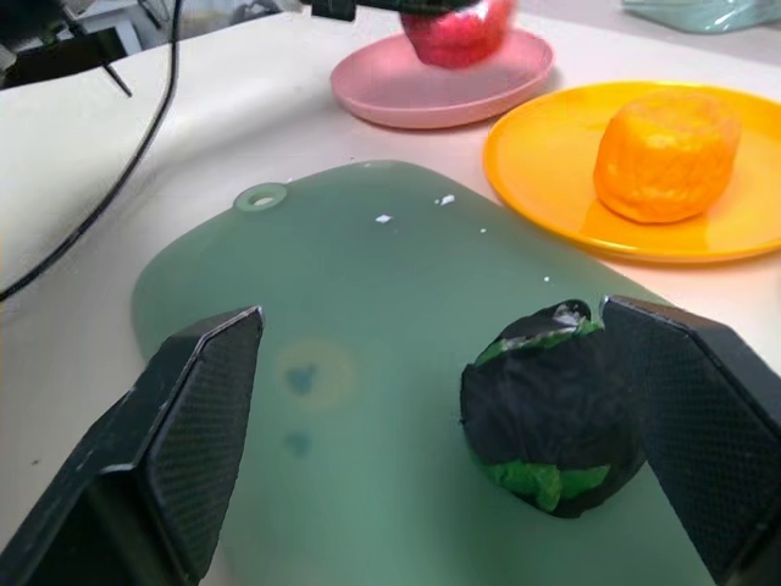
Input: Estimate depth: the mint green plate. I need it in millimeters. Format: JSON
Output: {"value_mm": 174}
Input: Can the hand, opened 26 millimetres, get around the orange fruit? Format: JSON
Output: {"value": false}
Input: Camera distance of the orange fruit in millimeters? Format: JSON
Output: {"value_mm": 232}
